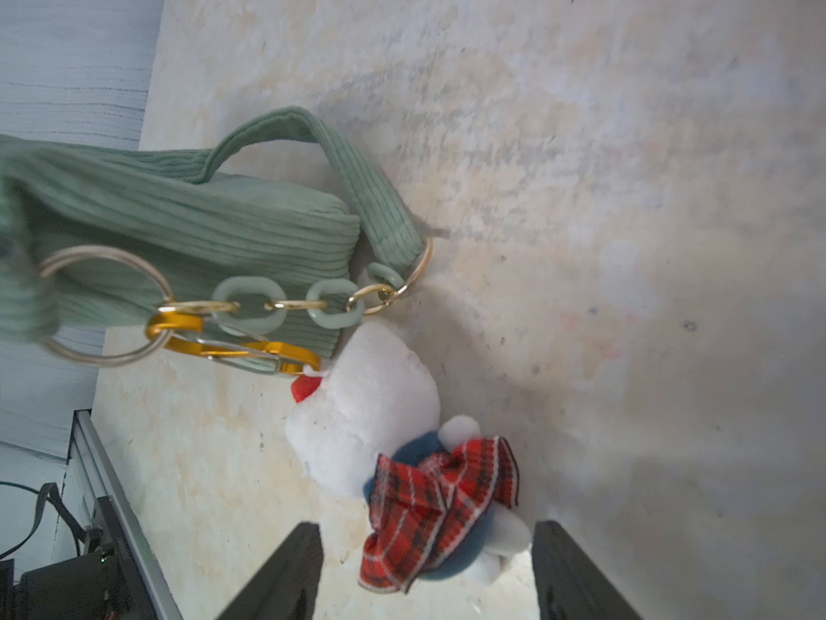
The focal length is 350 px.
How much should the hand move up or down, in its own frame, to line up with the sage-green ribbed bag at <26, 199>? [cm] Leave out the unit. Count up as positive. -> 7.7
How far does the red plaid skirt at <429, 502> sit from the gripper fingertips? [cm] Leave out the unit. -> 1.2
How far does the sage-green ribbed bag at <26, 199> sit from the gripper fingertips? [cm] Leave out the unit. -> 12.6
